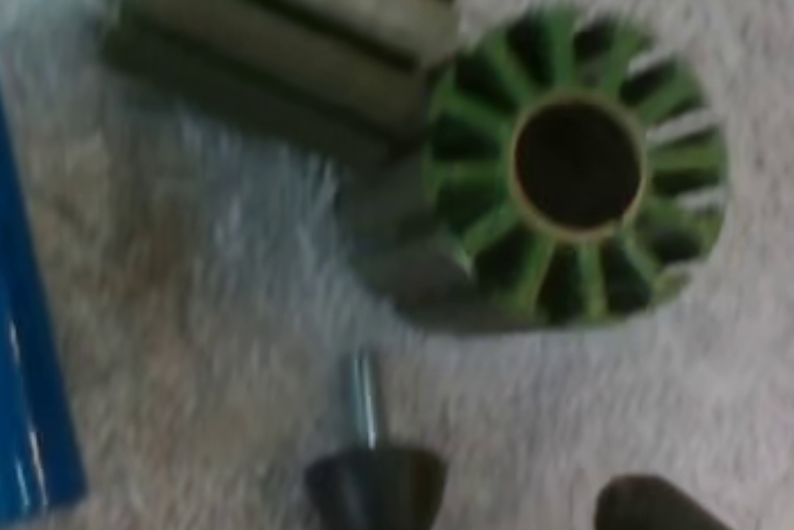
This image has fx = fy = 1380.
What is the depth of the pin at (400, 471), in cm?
18.5
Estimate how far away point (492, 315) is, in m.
0.176
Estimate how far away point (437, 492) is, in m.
0.189
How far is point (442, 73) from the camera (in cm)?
17.3
